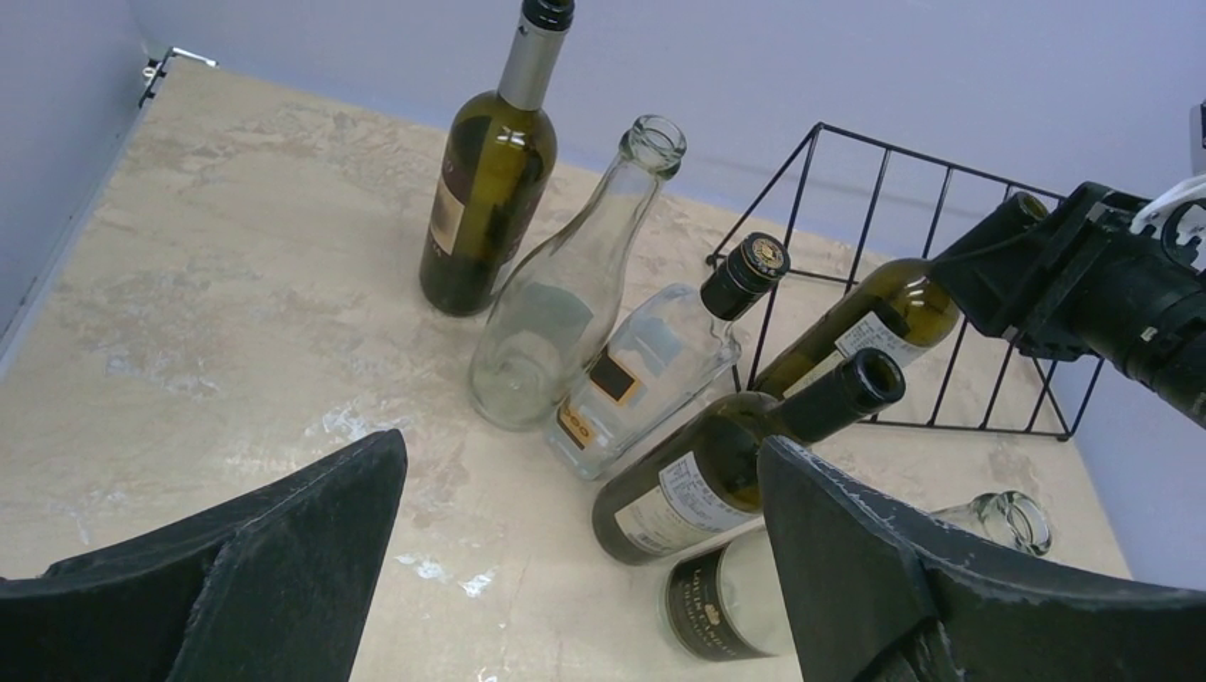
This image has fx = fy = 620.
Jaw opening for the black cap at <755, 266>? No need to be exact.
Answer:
about 3 centimeters
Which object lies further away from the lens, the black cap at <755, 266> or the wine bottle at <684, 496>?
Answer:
the wine bottle
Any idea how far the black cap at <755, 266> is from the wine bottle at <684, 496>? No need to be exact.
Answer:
about 15 centimeters
